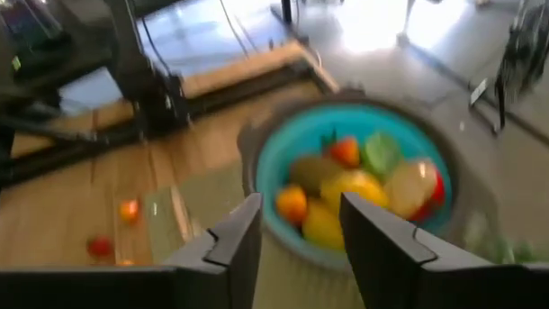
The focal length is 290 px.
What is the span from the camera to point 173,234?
1.082 feet

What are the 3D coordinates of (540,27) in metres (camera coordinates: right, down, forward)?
(1.322, -0.631, 1.412)

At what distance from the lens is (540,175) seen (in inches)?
54.94

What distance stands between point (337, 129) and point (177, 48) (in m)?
2.664

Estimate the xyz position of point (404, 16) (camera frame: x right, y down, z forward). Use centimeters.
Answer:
(115.6, -122.5, 254.5)

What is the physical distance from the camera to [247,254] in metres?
0.076

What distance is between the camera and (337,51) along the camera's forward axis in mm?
2302

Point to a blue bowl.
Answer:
[354, 170]

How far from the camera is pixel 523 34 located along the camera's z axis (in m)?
1.429

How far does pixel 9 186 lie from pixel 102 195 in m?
0.223

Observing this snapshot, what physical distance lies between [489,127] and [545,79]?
0.635m

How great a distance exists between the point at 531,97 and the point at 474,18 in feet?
3.401

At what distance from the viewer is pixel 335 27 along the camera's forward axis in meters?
2.563

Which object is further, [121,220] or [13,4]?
[13,4]

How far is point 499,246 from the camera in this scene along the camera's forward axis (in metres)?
0.232

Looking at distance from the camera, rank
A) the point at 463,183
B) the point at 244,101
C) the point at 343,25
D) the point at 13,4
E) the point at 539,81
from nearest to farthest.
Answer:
the point at 463,183 → the point at 244,101 → the point at 13,4 → the point at 539,81 → the point at 343,25

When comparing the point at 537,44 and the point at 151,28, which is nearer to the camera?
the point at 537,44

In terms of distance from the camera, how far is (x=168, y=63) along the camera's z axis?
2487 millimetres
